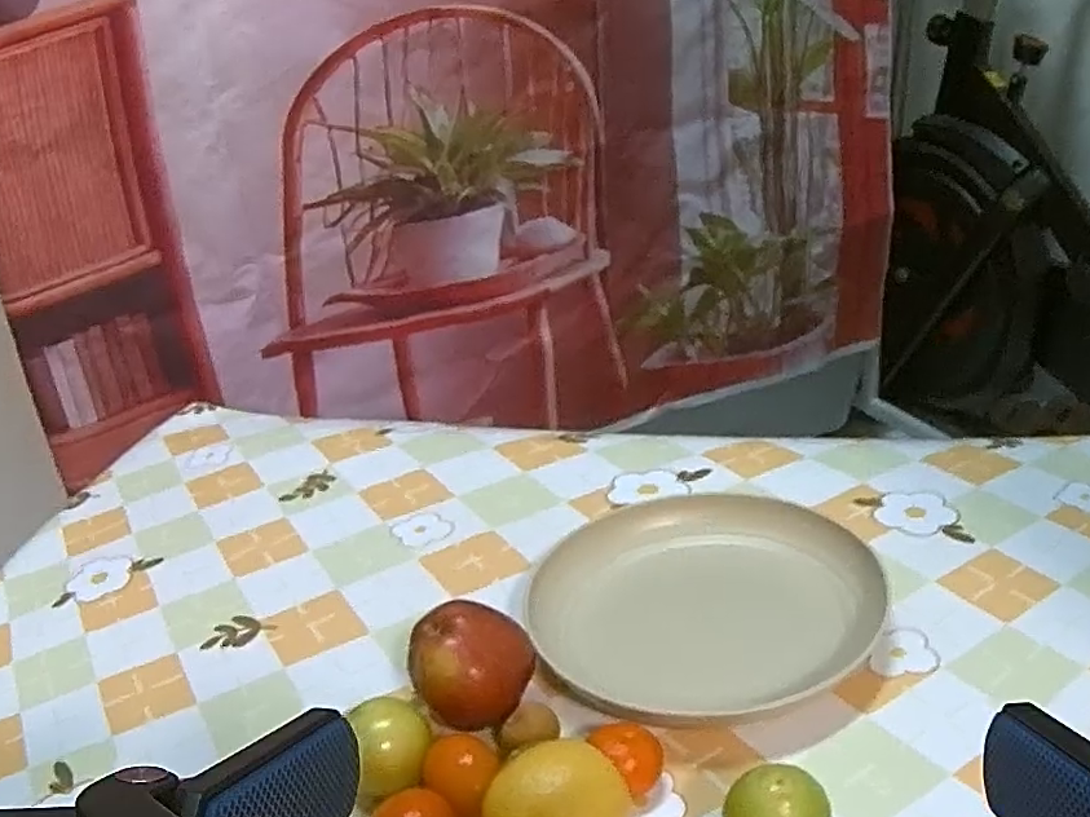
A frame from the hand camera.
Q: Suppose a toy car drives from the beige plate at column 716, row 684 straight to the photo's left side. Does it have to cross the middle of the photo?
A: yes
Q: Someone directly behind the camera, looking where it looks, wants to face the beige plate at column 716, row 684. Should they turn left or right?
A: right
